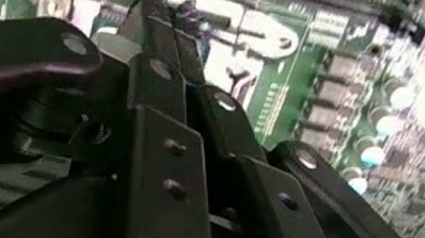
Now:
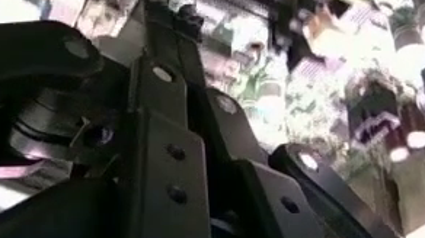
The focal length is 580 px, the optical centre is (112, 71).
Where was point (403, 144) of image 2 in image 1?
out of view
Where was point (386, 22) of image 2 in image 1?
out of view
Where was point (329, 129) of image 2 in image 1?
out of view
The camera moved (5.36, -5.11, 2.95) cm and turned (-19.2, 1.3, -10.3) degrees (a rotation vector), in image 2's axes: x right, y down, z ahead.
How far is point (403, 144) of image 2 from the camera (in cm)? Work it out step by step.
Match in image 1: out of view, so can't triangulate
Depth ≈ 16.7 cm
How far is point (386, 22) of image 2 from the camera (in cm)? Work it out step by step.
Match in image 1: out of view, so can't triangulate
Depth ≈ 15.3 cm
